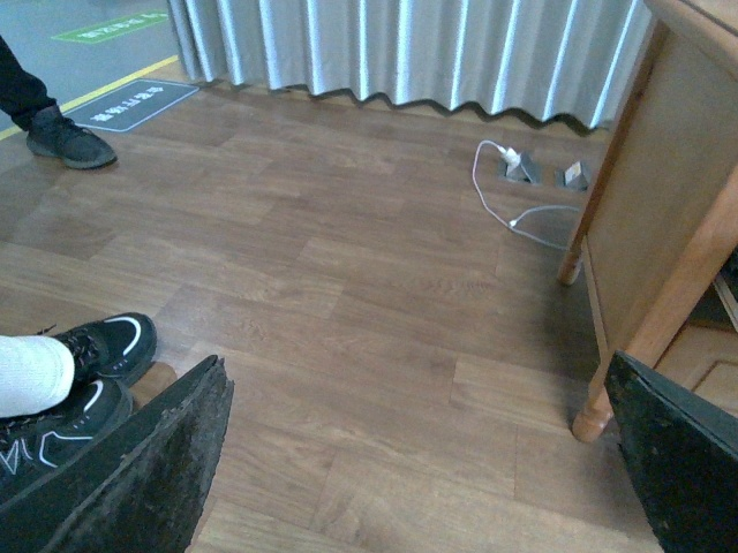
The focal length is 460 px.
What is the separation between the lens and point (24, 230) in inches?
41.26

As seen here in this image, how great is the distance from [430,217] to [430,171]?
9.72 inches

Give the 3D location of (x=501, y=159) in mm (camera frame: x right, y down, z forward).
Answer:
(400, -374, 1385)

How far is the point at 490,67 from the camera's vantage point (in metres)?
1.51

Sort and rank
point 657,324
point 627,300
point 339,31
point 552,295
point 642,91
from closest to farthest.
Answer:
point 657,324
point 627,300
point 642,91
point 552,295
point 339,31

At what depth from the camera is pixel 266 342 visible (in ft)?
2.65

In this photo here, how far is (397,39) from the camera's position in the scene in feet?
4.91

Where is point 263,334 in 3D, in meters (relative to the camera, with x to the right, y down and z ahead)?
(-0.187, 0.092, 0.820)

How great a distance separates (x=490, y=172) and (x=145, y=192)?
0.94 m

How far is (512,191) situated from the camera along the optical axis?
123.4 centimetres

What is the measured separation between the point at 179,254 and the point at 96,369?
1.255ft

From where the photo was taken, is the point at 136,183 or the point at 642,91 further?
the point at 136,183

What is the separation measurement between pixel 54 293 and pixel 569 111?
159.3 cm

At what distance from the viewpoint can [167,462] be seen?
74mm

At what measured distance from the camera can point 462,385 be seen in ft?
2.44

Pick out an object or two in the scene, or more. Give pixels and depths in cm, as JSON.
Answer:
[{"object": "floor", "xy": [288, 288], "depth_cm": 91.8}]

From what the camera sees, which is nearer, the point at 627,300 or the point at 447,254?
the point at 627,300

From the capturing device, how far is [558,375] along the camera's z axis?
76.1cm
